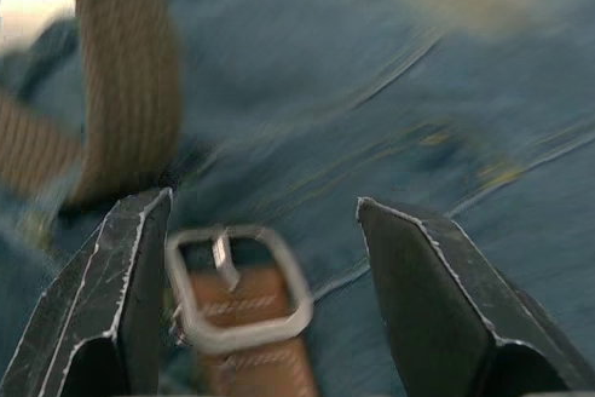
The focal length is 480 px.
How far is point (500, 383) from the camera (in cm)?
6.1
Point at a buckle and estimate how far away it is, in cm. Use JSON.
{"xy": [209, 339], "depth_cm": 14.5}
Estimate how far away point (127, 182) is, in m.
0.161
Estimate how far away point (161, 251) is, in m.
0.084
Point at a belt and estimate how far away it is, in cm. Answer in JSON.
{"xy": [242, 318], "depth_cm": 15.1}
